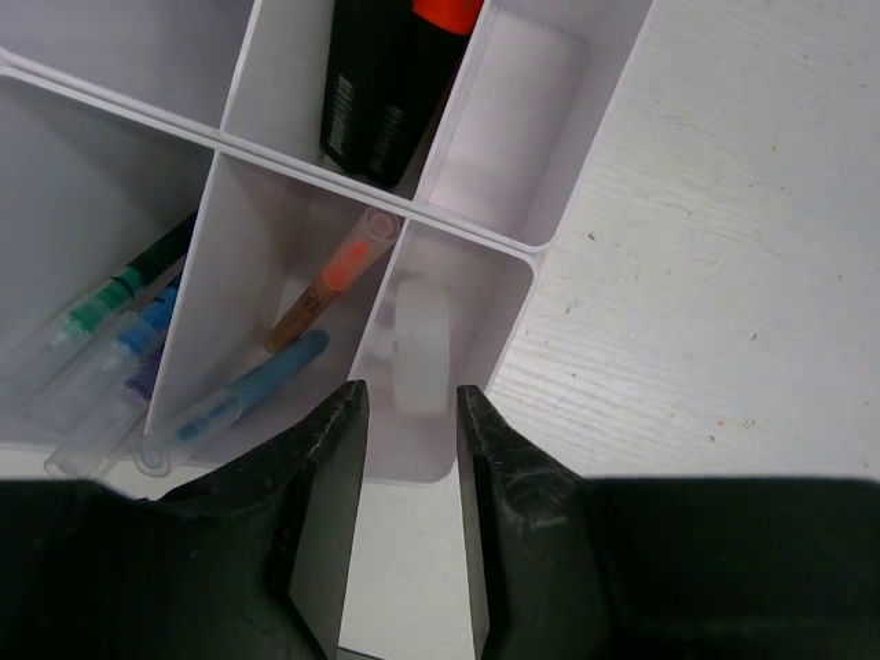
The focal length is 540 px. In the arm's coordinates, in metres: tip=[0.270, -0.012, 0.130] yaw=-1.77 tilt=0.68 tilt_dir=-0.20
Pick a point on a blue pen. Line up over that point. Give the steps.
Blue pen: at (160, 453)
Where the gripper would land: (419, 321)
Offset right in the image ≈ -0.074 m
Offset up in the image ≈ -0.020 m
Image right, in the arm's axes = (cos(yaw), sin(yaw)) = (cos(-1.77), sin(-1.77)) = (-0.198, -0.980)
Image up, in the arm's axes = (-sin(yaw), cos(yaw)) = (0.980, -0.198)
Move = offset right × image right + offset up × image up = -0.074 × (-0.198, -0.980) + (-0.020) × (0.980, -0.198) = (-0.005, 0.076) m
New position = tip + move = (0.270, -0.012) + (-0.005, 0.076) = (0.265, 0.064) m
Distance to move = √((-0.005)² + 0.076²) = 0.076 m
Already lined up (within 0.02 m)? 0.076 ≥ 0.02, so no
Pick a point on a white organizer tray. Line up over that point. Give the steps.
White organizer tray: at (145, 109)
Where the gripper would land: (419, 321)
Offset right in the image ≈ -0.062 m
Offset up in the image ≈ 0.072 m
Image right, in the arm's axes = (cos(yaw), sin(yaw)) = (cos(-1.77), sin(-1.77)) = (-0.198, -0.980)
Image up, in the arm's axes = (-sin(yaw), cos(yaw)) = (0.980, -0.198)
Move = offset right × image right + offset up × image up = -0.062 × (-0.198, -0.980) + 0.072 × (0.980, -0.198) = (0.083, 0.047) m
New position = tip + move = (0.270, -0.012) + (0.083, 0.047) = (0.353, 0.035) m
Distance to move = √(0.083² + 0.047²) = 0.095 m
Already lined up (within 0.02 m)? 0.095 ≥ 0.02, so no
